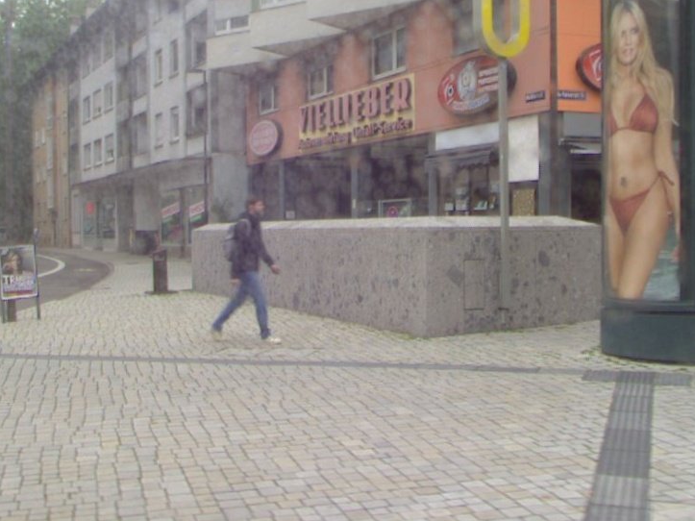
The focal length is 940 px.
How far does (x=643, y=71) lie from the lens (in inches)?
380

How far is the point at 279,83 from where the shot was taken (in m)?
33.7

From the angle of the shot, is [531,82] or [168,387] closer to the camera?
[168,387]

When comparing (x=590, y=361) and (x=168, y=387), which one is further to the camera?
(x=590, y=361)

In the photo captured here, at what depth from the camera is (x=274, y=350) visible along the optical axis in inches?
443

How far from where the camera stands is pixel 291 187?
1332 inches

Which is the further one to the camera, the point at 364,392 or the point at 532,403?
the point at 364,392

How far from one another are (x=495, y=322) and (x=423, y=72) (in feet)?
45.7

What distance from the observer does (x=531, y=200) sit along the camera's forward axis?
21508 millimetres

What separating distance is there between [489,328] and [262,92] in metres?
25.0

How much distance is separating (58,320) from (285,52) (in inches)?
717

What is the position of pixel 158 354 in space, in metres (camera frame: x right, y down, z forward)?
(-2.27, 1.08, 11.14)

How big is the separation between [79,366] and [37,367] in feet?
1.63

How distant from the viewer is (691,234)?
373 inches

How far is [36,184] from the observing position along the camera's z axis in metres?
75.6

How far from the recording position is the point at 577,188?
25.3 metres

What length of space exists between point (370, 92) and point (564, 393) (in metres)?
20.1

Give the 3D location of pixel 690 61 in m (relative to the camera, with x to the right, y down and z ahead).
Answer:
(3.33, -1.87, 9.44)

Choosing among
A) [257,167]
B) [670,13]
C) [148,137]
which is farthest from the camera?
[148,137]

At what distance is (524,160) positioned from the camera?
21.6m

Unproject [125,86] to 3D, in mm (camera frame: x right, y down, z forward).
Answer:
(-12094, -9056, 50247)

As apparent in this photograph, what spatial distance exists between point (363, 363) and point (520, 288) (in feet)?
11.1

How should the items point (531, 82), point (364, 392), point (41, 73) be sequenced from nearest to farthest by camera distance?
point (364, 392) → point (531, 82) → point (41, 73)
